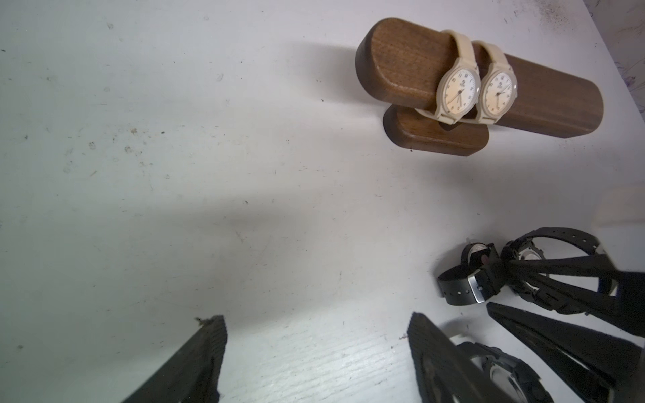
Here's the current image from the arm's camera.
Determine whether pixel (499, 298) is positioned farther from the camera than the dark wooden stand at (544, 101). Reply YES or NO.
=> YES
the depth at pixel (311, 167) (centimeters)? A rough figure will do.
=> It's roughly 21cm from the lens.
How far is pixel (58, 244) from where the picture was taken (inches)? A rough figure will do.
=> Pixel (58, 244) sits about 6in away.
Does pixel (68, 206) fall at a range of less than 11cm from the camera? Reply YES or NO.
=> NO
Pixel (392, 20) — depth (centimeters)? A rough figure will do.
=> Depth: 15cm.
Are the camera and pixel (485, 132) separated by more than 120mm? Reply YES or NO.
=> YES
